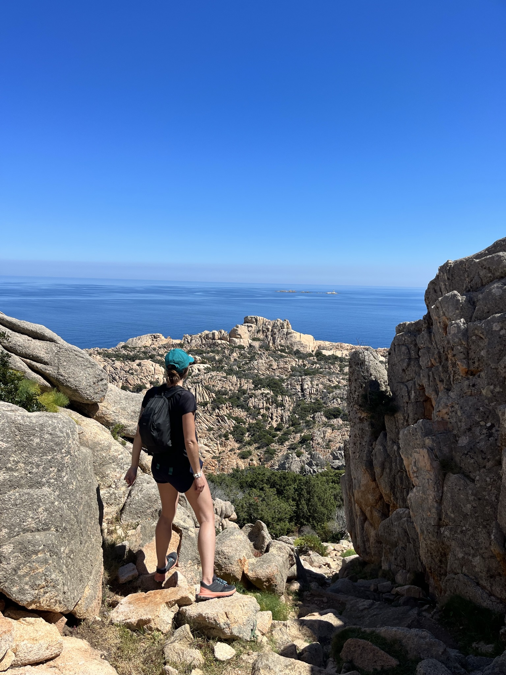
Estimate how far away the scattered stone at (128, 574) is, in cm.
567.2
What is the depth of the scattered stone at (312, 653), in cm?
495.7
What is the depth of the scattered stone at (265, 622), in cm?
492.6
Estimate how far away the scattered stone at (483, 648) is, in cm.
514.1
